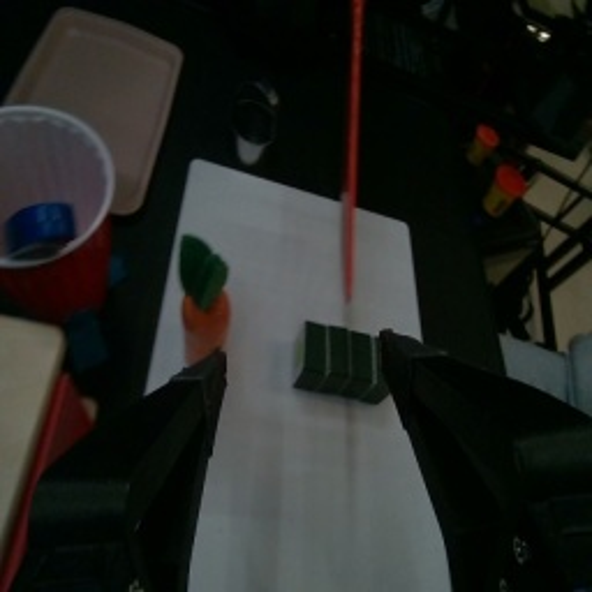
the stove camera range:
no stove visible
